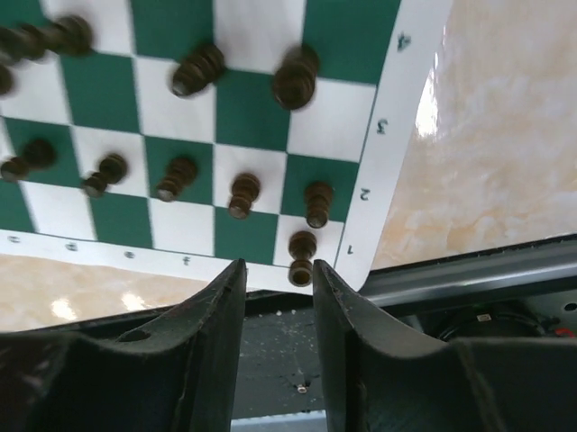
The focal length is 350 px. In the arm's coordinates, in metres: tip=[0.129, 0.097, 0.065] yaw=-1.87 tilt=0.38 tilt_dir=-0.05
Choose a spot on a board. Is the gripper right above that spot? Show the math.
Board: pixel (99, 103)
Going straight down, the gripper lands at: (290, 208)
Error right in the image ~ -0.095 m
Error up in the image ~ 0.056 m
Image right, in the arm's axes = (cos(yaw), sin(yaw)) = (cos(-1.87), sin(-1.87)) = (-0.295, -0.956)
Image up, in the arm's axes = (-sin(yaw), cos(yaw)) = (0.956, -0.295)
Move = error right * image right + error up * image up = -0.095 * (-0.295, -0.956) + 0.056 * (0.956, -0.295) = (0.082, 0.074) m
Goal = tip + move = (0.129, 0.097) + (0.082, 0.074) = (0.211, 0.171) m
Length of the move = sqrt(0.082**2 + 0.074**2) = 0.110 m
Lined up (within 0.02 m)? 0.110 >= 0.02, so no
